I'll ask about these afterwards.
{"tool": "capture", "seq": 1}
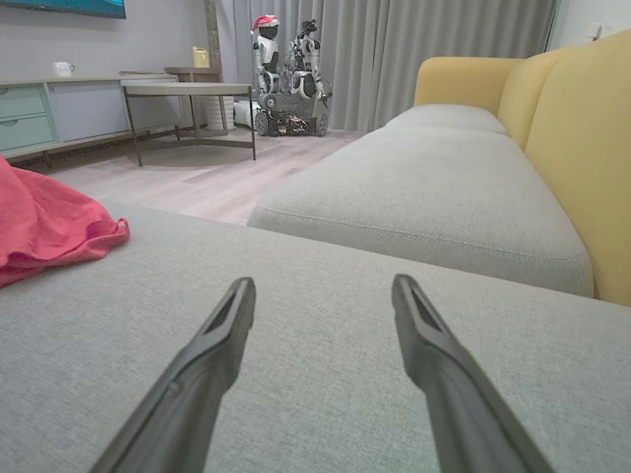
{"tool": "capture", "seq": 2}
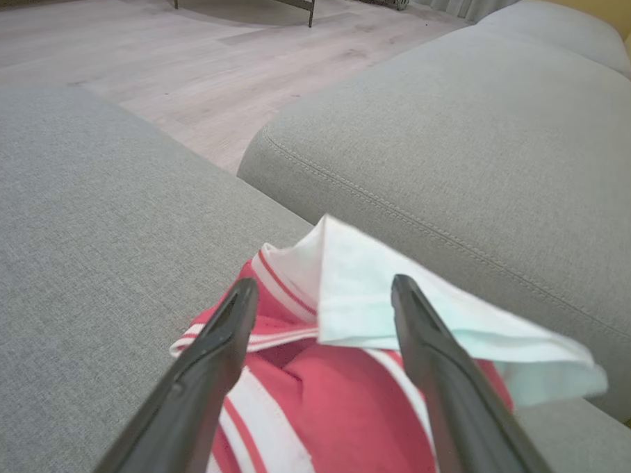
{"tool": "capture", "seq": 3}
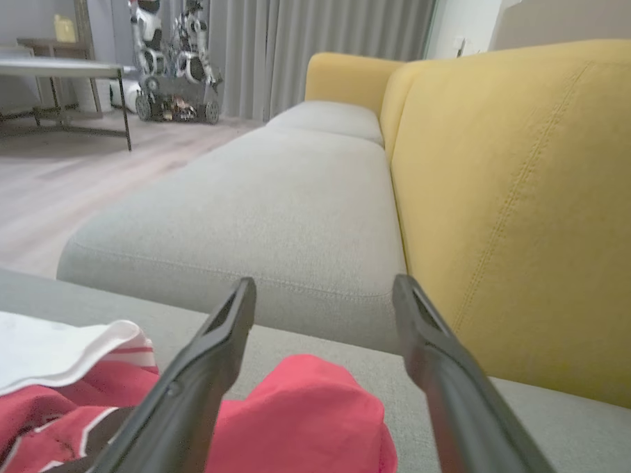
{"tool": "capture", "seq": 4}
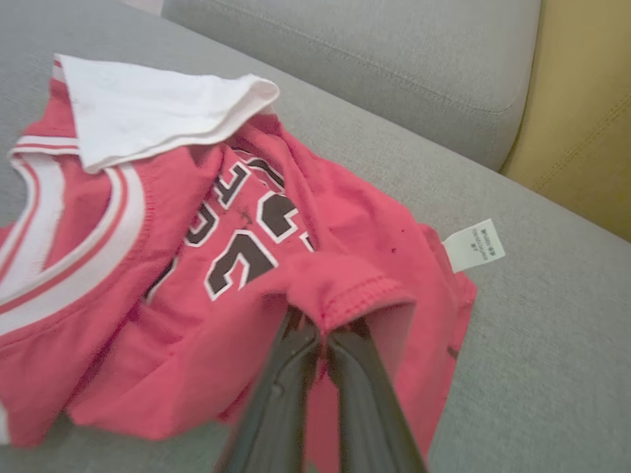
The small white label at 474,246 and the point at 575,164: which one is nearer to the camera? the small white label at 474,246
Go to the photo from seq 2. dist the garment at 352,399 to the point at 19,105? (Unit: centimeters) approx. 43.4 centimetres
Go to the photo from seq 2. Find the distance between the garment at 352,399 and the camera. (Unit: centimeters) approx. 12.7 centimetres
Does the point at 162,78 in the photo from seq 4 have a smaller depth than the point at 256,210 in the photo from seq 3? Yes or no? yes
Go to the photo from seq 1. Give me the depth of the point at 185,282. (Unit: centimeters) approx. 29.2 centimetres
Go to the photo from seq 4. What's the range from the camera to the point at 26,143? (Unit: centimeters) approx. 23.0 centimetres
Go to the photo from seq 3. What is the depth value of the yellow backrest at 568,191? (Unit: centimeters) approx. 32.6 centimetres
